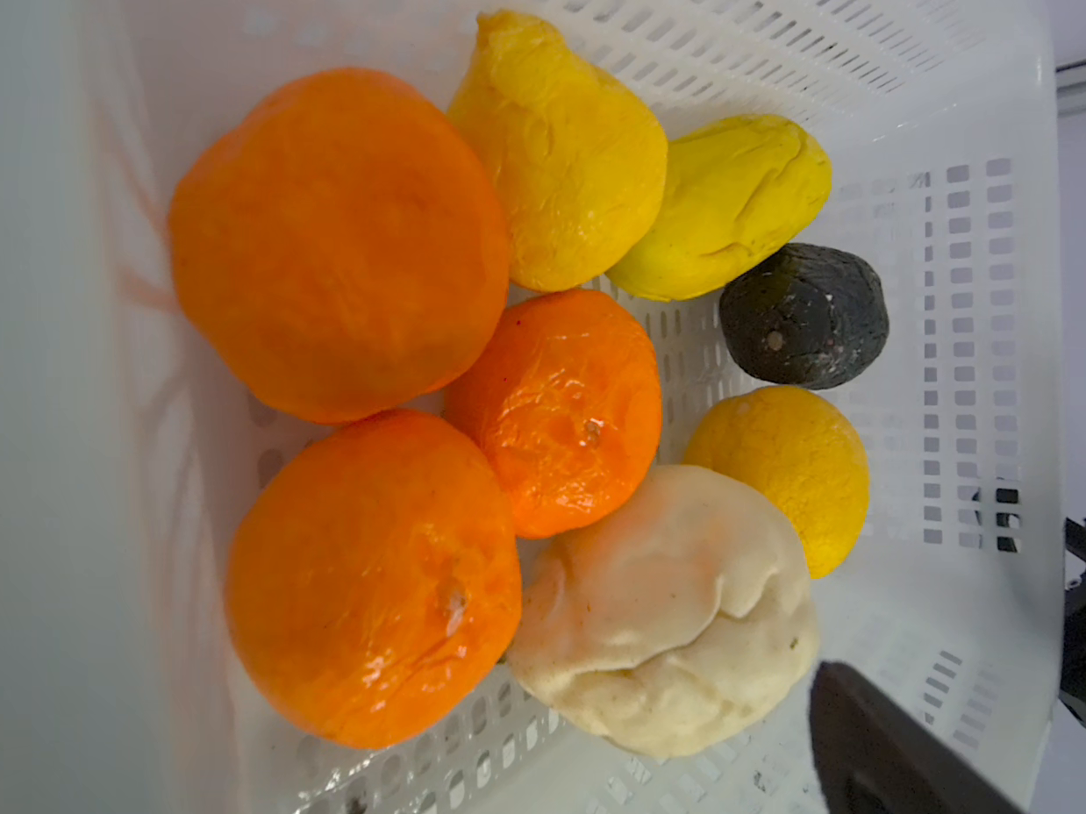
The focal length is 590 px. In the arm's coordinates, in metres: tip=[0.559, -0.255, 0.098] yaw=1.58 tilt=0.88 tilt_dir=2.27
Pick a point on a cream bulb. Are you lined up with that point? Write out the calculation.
Cream bulb: pixel (669, 618)
Where the gripper would land if it went straight down: (436, 659)
Offset right in the picture ≈ 0.068 m
Offset up in the picture ≈ -0.009 m, ignoring height (the point only appears above the landing spot because of the viewpoint)
Picture right, in the arm's axes = (cos(yaw), sin(yaw)) = (cos(1.58), sin(1.58)) = (-0.009, 1.000)
Picture up, in the arm's axes = (-sin(yaw), cos(yaw)) = (-1.000, -0.009)
Move = offset right × picture right + offset up × picture up = 0.068 × (-0.009, 1.000) + (-0.009) × (-1.000, -0.009) = (0.008, 0.068) m
Target = tip + move = (0.559, -0.255) + (0.008, 0.068) = (0.567, -0.187) m
Length of the move = √(0.008² + 0.068²) = 0.068 m
Lined up (within 0.02 m)? 0.068 ≥ 0.02, so no
